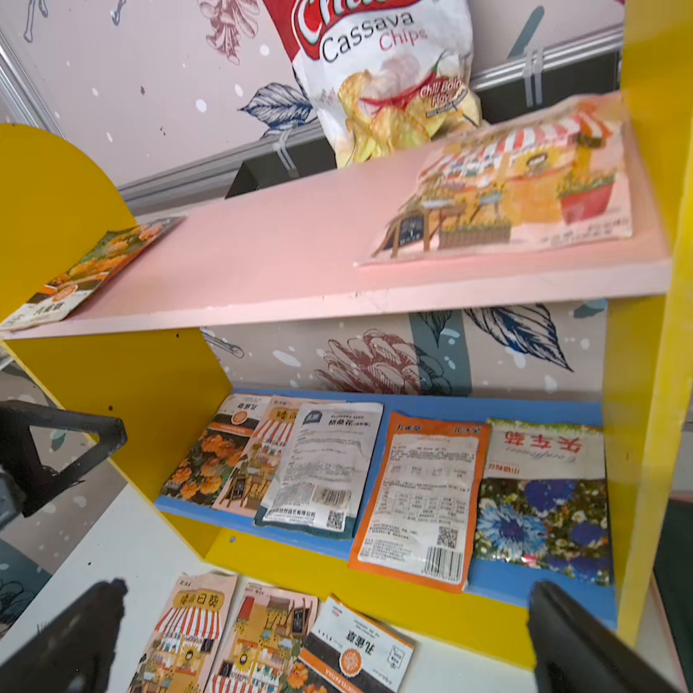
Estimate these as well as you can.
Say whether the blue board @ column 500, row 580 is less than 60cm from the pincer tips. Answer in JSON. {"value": true}
